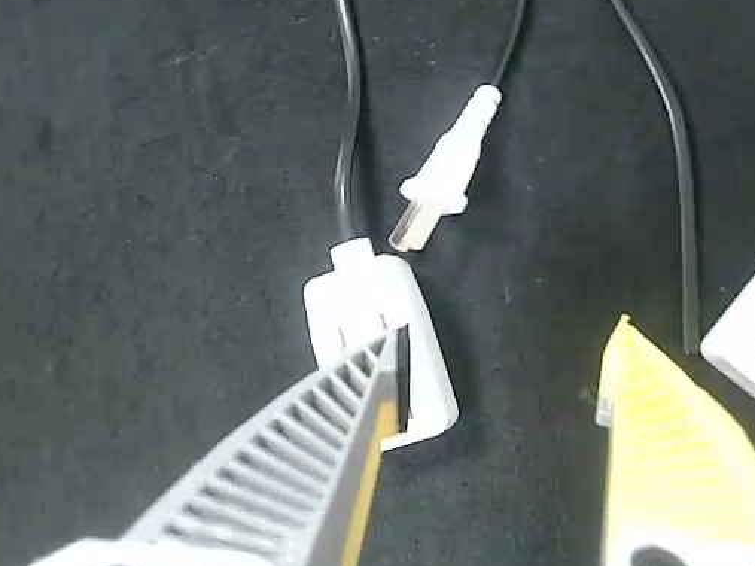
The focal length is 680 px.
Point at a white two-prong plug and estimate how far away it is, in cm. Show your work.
Pixel: (434, 191)
Endpoints: (393, 247), (488, 127)
Apparent size = sqrt((488 - 393)^2 + (247 - 127)^2) = 153 px
Physical size ≈ 4.4 cm
Depth = focal length * physical size / apparent size = 680 * 4.4 / 153 = 19.6 cm
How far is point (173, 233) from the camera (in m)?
0.209
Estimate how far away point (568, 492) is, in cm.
17.9
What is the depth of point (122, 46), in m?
0.223
